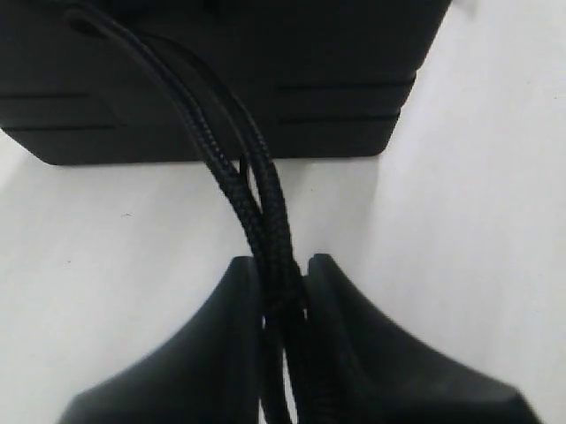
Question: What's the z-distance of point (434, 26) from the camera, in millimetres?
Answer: 204

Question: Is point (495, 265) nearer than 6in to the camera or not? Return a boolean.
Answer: false

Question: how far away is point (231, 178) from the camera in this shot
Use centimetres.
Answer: 12.4

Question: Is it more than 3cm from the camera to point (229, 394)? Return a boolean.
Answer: true

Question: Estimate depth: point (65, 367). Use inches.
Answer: 11.9

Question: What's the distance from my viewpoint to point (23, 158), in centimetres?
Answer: 35.9

